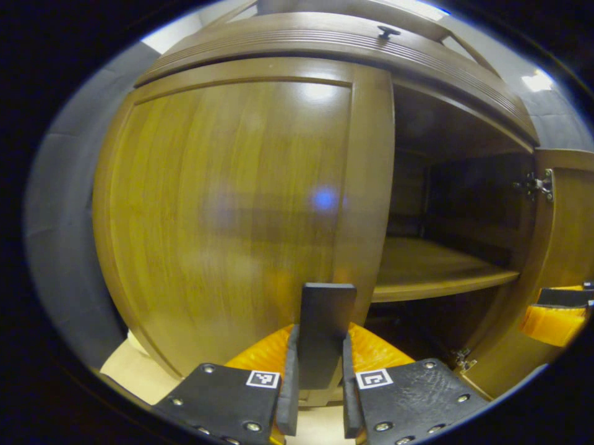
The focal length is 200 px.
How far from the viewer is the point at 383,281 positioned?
16.6cm

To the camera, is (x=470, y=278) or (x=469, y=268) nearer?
(x=470, y=278)

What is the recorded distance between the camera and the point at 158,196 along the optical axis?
0.130 m

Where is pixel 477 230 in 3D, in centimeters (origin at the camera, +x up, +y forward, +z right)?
(-1.5, 25.8, 34.1)

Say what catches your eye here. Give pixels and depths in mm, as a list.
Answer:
- dark upright handle (323,330): 105 mm

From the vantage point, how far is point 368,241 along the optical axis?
0.428ft

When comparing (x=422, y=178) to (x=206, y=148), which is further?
(x=422, y=178)

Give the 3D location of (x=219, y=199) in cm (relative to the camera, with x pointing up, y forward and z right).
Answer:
(1.8, 13.0, -5.4)

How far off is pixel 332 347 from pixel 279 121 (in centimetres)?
18.0

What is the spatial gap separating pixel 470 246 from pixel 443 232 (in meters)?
0.109

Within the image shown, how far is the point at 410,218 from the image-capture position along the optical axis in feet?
1.590

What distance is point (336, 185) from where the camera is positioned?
0.421 ft

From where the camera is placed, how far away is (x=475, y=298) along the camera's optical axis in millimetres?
229

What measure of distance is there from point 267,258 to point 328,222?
51mm

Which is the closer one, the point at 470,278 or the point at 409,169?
the point at 470,278

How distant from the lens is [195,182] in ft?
0.422

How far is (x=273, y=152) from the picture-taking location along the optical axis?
0.125 meters

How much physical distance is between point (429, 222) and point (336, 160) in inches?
18.06
